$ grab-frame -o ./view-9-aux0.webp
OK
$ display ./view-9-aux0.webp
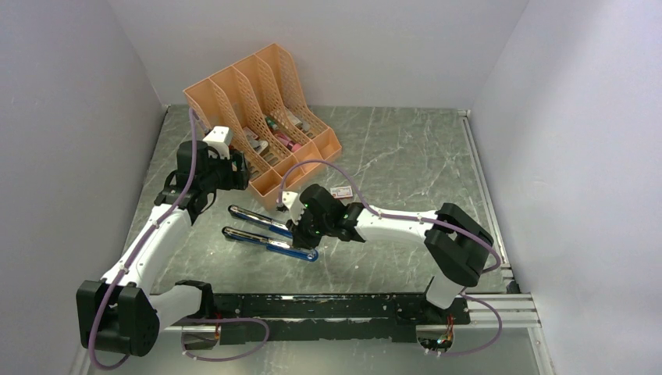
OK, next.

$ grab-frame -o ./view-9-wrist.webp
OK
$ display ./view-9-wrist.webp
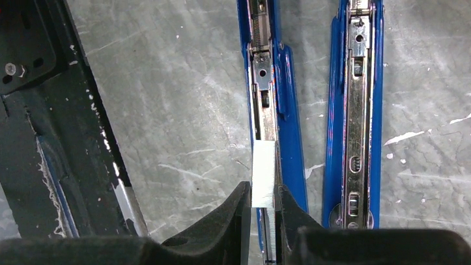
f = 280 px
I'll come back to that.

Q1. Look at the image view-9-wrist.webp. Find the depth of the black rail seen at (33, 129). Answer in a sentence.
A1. The black rail seen at (33, 129) lies at roughly 23.7 cm from the camera.

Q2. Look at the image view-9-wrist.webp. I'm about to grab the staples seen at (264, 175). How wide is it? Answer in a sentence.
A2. For the staples seen at (264, 175), the width is 1.1 cm.

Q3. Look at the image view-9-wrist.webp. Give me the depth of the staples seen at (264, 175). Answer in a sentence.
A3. Looking through the camera, the staples seen at (264, 175) is about 14.2 cm away.

